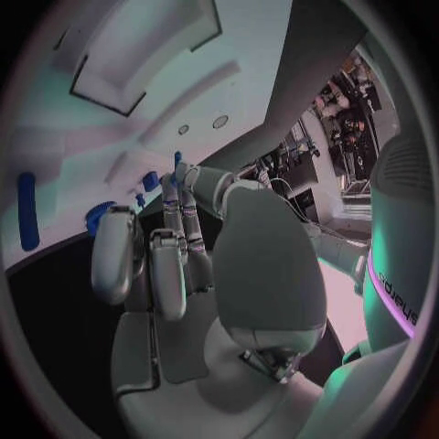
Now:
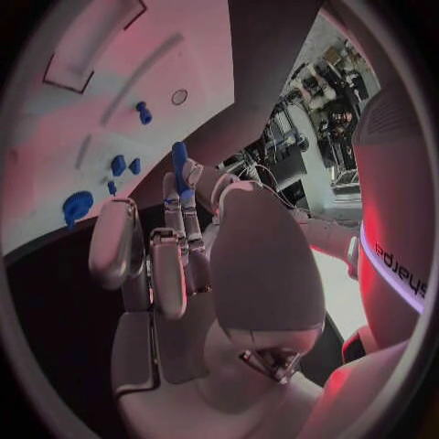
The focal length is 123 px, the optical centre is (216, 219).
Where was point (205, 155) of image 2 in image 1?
[224, 166]
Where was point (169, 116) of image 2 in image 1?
[206, 137]
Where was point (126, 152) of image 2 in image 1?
[160, 168]
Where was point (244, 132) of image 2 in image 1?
[264, 145]
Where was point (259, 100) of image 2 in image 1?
[284, 120]
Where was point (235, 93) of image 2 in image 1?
[266, 115]
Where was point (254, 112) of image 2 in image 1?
[277, 130]
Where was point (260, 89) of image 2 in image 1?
[287, 111]
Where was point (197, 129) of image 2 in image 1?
[225, 146]
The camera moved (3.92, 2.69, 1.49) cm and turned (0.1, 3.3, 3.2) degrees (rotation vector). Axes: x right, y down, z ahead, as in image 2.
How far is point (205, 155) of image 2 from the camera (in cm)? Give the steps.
Same point in image 1: (224, 166)
Lens distortion: too large to triangulate
Depth by eye: about 40.6 cm
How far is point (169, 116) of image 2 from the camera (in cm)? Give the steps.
Same point in image 1: (206, 137)
Lens distortion: too large to triangulate
Depth by eye: about 15.0 cm
